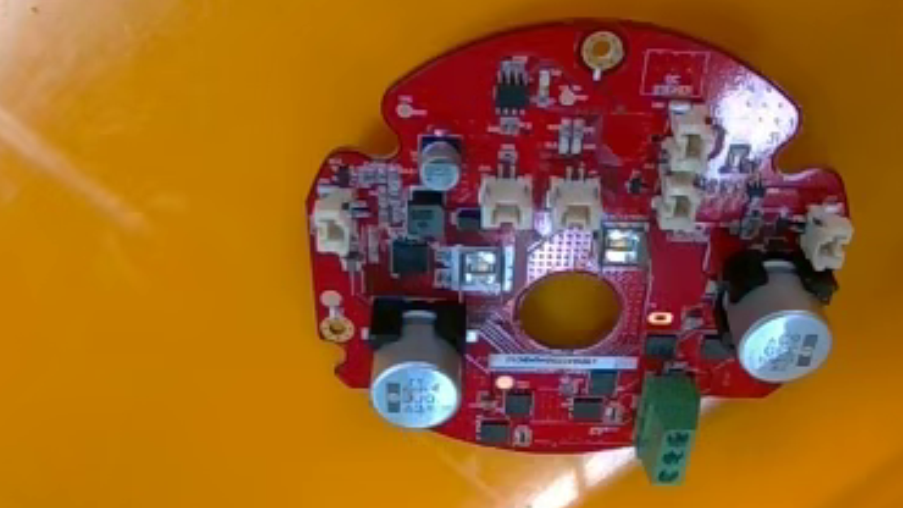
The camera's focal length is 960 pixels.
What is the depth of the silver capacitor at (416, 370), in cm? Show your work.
Actual size: about 2.1 cm
Opposite edges: (416, 311), (416, 428)
Apparent size = 428 - 311 = 117 px
Distance from the camera = focal length * actual size / apparent size = 960 * 2.1 / 117 = 17.2 cm
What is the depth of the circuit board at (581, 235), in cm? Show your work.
Actual size: about 8.3 cm
Opposite edges: (311, 235), (801, 235)
Apparent size = 801 - 311 = 490 px
Distance from the camera = focal length * actual size / apparent size = 960 * 8.3 / 490 = 16.3 cm
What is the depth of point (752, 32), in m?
0.157
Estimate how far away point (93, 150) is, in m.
0.166
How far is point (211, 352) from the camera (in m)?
0.188
